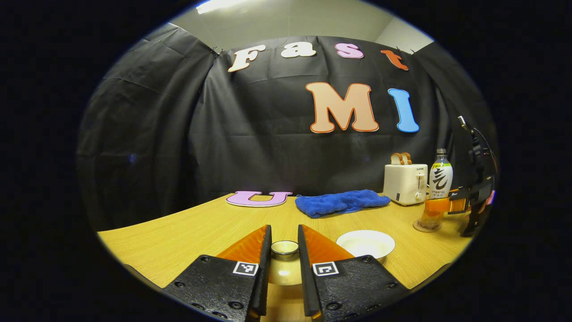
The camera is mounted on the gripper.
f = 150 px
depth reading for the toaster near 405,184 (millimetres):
344
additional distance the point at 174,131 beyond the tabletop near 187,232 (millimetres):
327
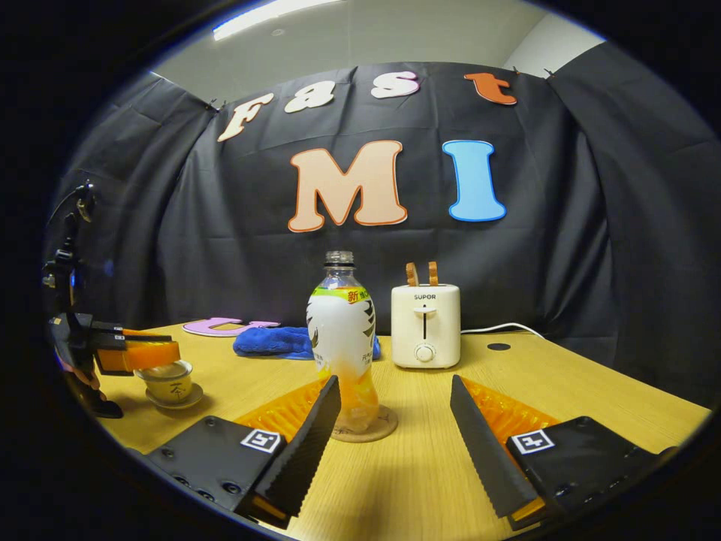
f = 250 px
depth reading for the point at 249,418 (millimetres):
82
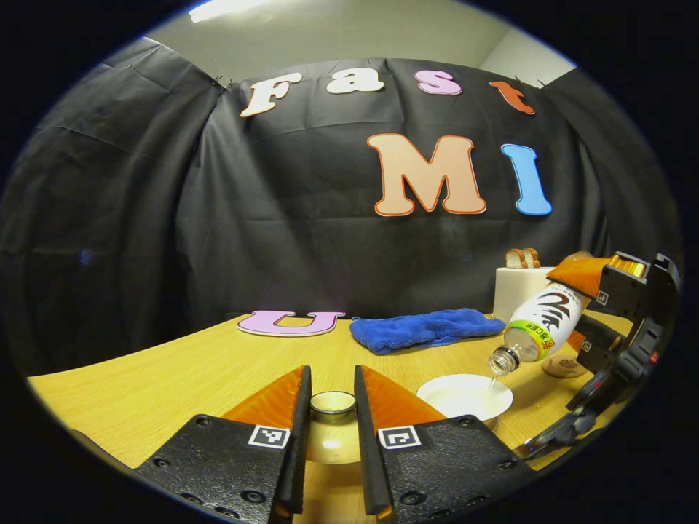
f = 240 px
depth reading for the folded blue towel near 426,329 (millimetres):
424
